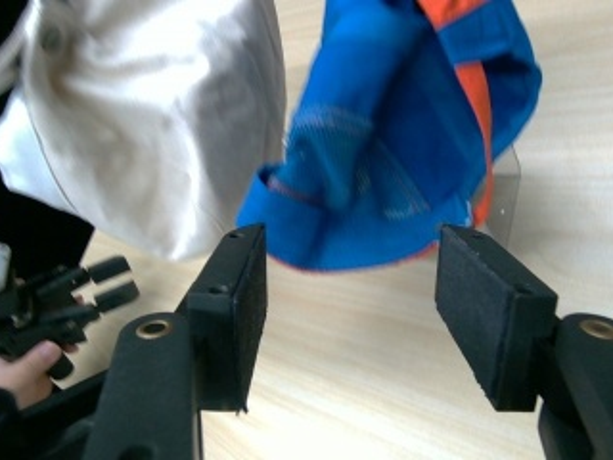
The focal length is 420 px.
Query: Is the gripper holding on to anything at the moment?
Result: No, its two dark jaws are open with nothing gripped between them.
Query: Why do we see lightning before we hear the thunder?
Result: Light travels much faster than sound, so the flash reaches us first.
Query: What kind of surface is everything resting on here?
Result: A pale, light wood-look surface
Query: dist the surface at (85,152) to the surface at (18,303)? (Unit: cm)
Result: 25.8cm
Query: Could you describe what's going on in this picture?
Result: Two open black jaws reach in from the bottom of the view toward some fabric items. One item is off-white and the other is bright blue with orange trim. At the left edge, a person's fingers can be seen beside another dark mechanical gripper.
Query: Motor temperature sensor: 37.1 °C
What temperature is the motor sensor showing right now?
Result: 37.1 °C
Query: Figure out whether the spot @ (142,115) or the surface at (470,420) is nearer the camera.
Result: the spot @ (142,115)
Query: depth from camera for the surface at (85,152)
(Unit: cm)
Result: 22.4cm
